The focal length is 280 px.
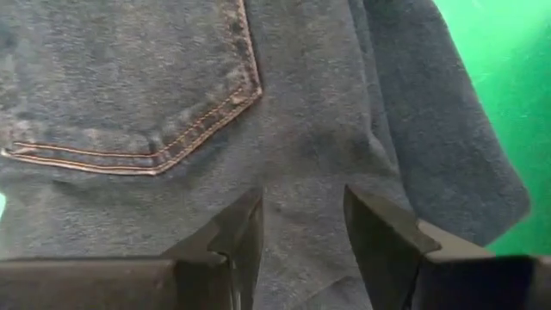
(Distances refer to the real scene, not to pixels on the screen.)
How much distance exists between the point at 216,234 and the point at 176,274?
1.23 inches

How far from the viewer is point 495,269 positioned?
4.2cm

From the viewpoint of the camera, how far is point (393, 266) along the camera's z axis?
0.232 ft

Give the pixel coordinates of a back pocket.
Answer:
(129, 86)

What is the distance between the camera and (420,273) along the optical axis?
0.196 feet

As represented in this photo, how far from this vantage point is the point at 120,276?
3.5 centimetres

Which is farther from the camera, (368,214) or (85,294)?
(368,214)

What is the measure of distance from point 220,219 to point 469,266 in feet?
0.179

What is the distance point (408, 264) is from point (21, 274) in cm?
7.0

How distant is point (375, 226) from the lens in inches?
3.11

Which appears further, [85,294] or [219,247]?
[219,247]

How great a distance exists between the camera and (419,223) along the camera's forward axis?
0.073 meters

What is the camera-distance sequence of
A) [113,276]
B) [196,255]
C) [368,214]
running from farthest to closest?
1. [368,214]
2. [196,255]
3. [113,276]

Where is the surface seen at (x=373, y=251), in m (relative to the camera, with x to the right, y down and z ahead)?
(0.029, 0.028, 0.081)

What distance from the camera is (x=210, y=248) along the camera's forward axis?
0.194 ft

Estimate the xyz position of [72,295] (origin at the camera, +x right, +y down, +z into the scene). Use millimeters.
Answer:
(-26, 18, 36)

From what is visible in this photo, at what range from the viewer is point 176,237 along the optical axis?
0.147 m

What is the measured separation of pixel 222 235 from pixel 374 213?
0.043m
